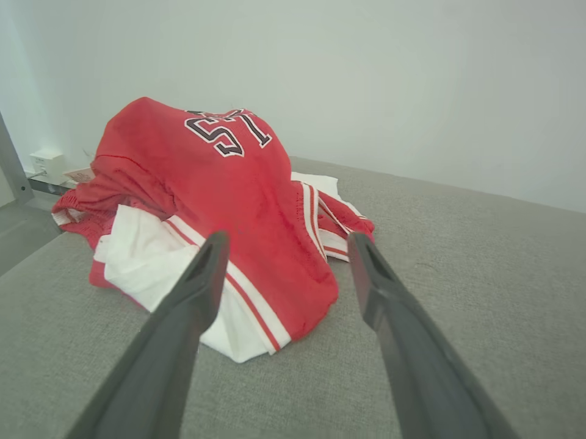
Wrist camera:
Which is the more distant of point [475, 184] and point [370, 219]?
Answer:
point [475, 184]
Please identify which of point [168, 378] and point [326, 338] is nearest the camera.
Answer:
point [168, 378]
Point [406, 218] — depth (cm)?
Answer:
34.0 cm
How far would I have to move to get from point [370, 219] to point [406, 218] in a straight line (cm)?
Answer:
4.4 cm
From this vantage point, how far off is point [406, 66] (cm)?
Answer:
56.4 cm
